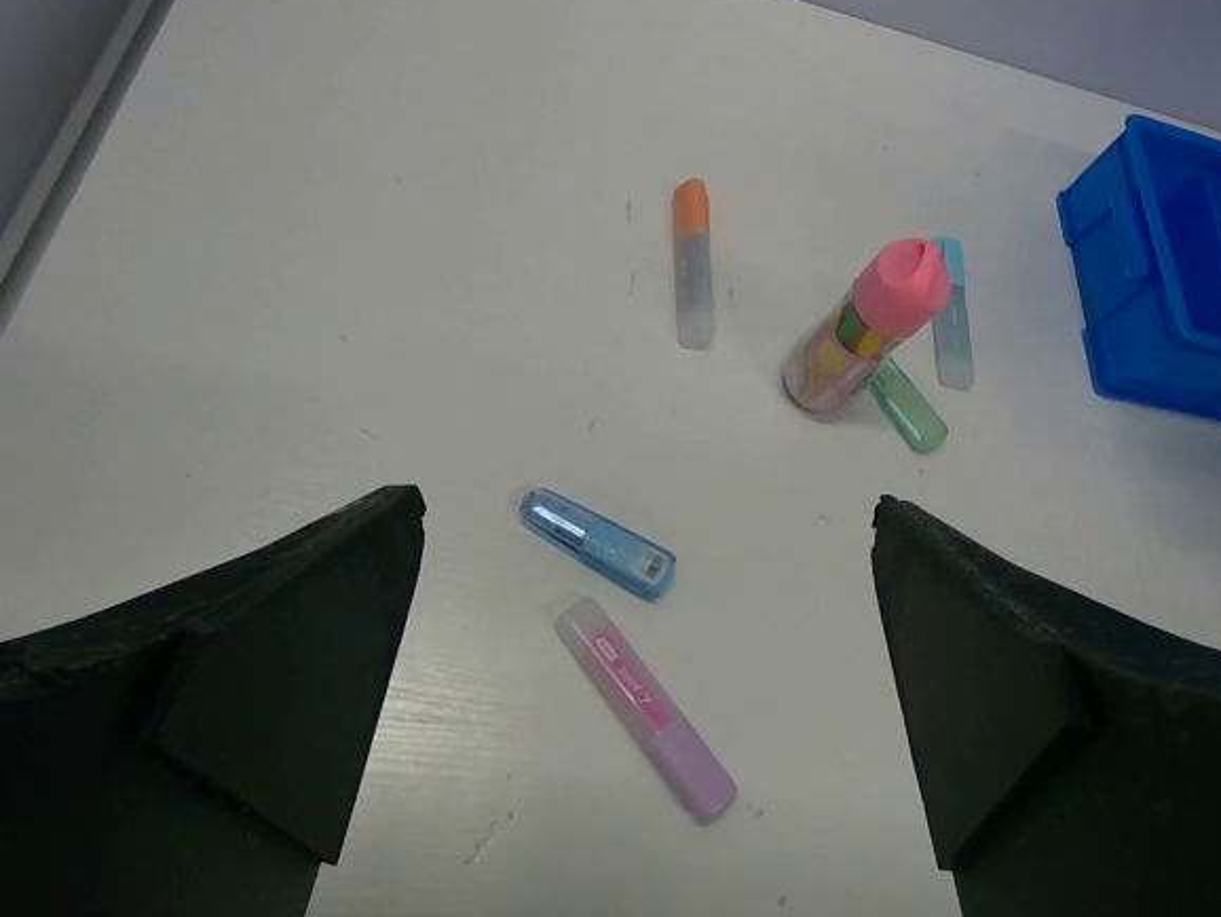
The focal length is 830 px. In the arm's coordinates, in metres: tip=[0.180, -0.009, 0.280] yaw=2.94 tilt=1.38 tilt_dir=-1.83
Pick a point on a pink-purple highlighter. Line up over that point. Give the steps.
Pink-purple highlighter: at (584, 626)
Where the gripper would land: (492, 721)
Gap right in the image ≈ 0.038 m
Gap up in the image ≈ 0.044 m
Image right, in the arm's axes = (cos(yaw), sin(yaw)) = (cos(2.94), sin(2.94)) = (-0.980, 0.200)
Image up, in the arm's axes = (-sin(yaw), cos(yaw)) = (-0.200, -0.980)
Move = gap right × image right + gap up × image up = 0.038 × (-0.980, 0.200) + 0.044 × (-0.200, -0.980) = (-0.046, -0.036) m
New position = tip + move = (0.180, -0.009) + (-0.046, -0.036) = (0.134, -0.045) m
Length of the move = √((-0.046)² + (-0.036)²) = 0.058 m
Lined up to begin with (within 0.02 m)? 0.058 ≥ 0.02, so no
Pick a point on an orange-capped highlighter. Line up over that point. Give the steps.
Orange-capped highlighter: at (691, 199)
Where the gripper would land: (492, 721)
Gap right in the image ≈ 0.087 m
Gap up in the image ≈ 0.318 m
Image right, in the arm's axes = (cos(yaw), sin(yaw)) = (cos(2.94), sin(2.94)) = (-0.980, 0.200)
Image up, in the arm's axes = (-sin(yaw), cos(yaw)) = (-0.200, -0.980)
Move = gap right × image right + gap up × image up = 0.087 × (-0.980, 0.200) + 0.318 × (-0.200, -0.980) = (-0.149, -0.294) m
New position = tip + move = (0.180, -0.009) + (-0.149, -0.294) = (0.031, -0.303) m
Length of the move = √((-0.149)² + (-0.294)²) = 0.330 m
Lined up to begin with (within 0.02 m)? 0.330 ≥ 0.02, so no
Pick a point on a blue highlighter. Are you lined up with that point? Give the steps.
Blue highlighter: at (622, 556)
Where the gripper would land: (492, 721)
Gap right in the image ≈ 0.054 m
Gap up in the image ≈ 0.080 m
Image right, in the arm's axes = (cos(yaw), sin(yaw)) = (cos(2.94), sin(2.94)) = (-0.980, 0.200)
Image up, in the arm's axes = (-sin(yaw), cos(yaw)) = (-0.200, -0.980)
Move = gap right × image right + gap up × image up = 0.054 × (-0.980, 0.200) + 0.080 × (-0.200, -0.980) = (-0.069, -0.068) m
New position = tip + move = (0.180, -0.009) + (-0.069, -0.068) = (0.111, -0.077) m
Length of the move = √((-0.069)² + (-0.068)²) = 0.097 m
Lined up (within 0.02 m)? 0.097 ≥ 0.02, so no
